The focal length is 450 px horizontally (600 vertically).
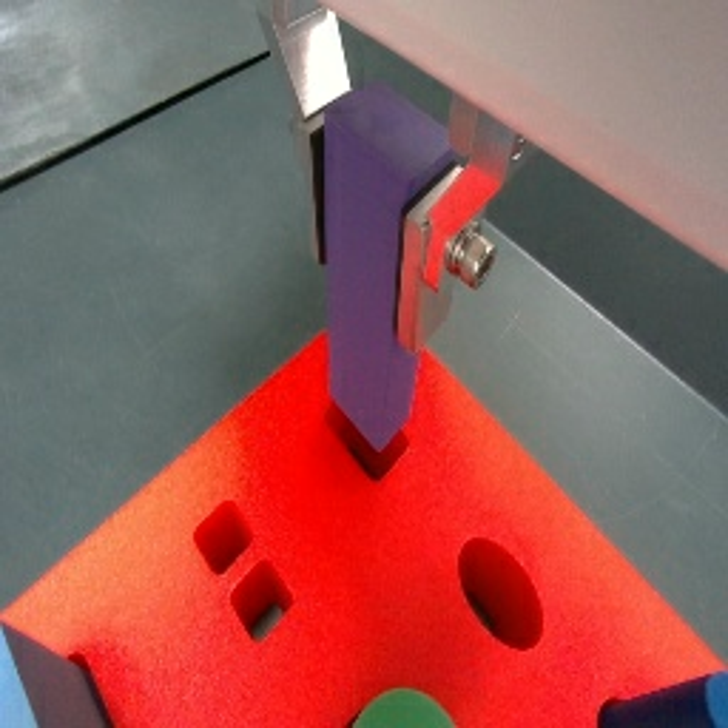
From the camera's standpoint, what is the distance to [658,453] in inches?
10.73

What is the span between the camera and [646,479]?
0.864ft

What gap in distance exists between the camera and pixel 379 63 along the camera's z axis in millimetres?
383

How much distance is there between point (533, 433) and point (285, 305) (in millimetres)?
170

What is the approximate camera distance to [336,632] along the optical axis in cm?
16.5

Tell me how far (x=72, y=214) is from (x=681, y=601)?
0.43 metres

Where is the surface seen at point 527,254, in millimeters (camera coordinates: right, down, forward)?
(134, -64, 345)

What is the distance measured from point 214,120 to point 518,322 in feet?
0.95

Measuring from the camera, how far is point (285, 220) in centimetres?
33.9

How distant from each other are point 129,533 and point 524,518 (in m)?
0.16

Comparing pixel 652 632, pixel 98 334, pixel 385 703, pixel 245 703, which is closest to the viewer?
pixel 385 703

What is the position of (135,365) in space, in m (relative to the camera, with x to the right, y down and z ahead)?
(-0.135, 0.001, 0.269)

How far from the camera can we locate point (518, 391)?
285 mm

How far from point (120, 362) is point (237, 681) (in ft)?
0.57

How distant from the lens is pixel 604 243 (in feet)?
1.01

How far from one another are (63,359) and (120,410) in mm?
49

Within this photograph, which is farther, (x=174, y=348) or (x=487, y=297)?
(x=487, y=297)

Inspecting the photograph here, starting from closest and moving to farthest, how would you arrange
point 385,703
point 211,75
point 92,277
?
point 385,703, point 92,277, point 211,75

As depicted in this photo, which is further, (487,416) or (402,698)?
(487,416)

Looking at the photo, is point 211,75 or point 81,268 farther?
point 211,75

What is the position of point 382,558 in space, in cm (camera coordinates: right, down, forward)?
(1.1, 5.9, 17.9)

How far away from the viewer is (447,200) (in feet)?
0.38

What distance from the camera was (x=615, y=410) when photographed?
28.4 centimetres
